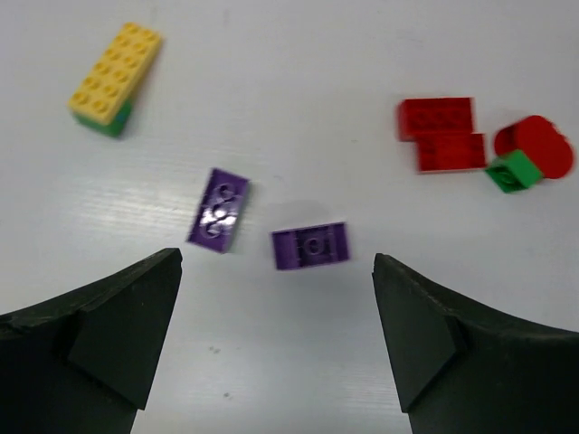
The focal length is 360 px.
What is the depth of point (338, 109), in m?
0.324
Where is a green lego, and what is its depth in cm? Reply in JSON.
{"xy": [115, 127], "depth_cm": 29.1}
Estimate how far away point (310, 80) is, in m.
0.323
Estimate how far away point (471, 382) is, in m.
0.069
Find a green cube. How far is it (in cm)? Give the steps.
Position in the image: (513, 172)
Opposite edges: (499, 156), (528, 188)
Apparent size = √((528 - 499)² + (188 - 156)²) = 43 px
True size ≈ 3.7 cm
Depth = focal length · true size / apparent size = 360 · 3.7 / 43 = 31.0 cm
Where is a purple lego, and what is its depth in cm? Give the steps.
Position in the image: (226, 192)
Opposite edges: (207, 247), (232, 175)
Apparent size = √((232 - 207)² + (247 - 175)²) = 76 px
True size ≈ 6.0 cm
Depth = focal length · true size / apparent size = 360 · 6.0 / 76 = 28.4 cm
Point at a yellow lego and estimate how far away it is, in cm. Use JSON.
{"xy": [101, 94], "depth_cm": 27.6}
